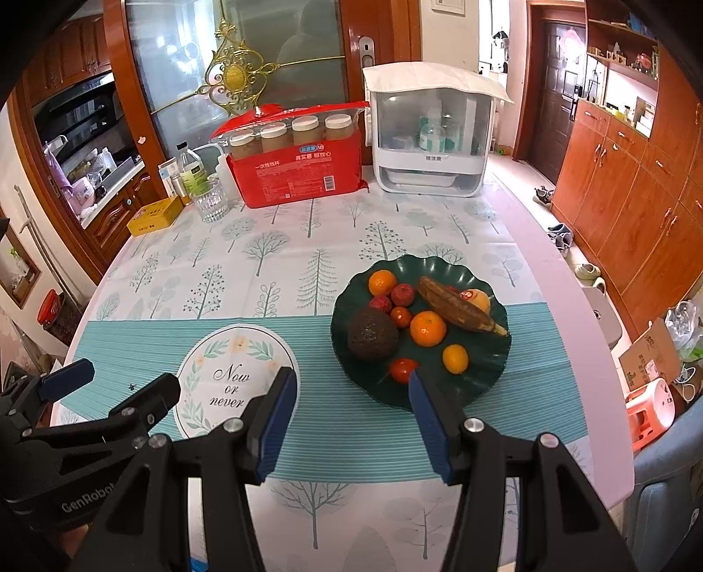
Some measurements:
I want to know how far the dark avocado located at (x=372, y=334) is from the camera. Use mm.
about 302 mm
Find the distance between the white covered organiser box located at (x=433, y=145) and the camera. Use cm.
about 47.0 cm
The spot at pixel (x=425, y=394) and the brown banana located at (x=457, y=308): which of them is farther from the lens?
the brown banana located at (x=457, y=308)
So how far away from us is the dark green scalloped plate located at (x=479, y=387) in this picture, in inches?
about 11.0 in
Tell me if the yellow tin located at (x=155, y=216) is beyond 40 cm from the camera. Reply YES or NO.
YES
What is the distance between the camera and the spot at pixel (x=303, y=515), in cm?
about 22.6 cm
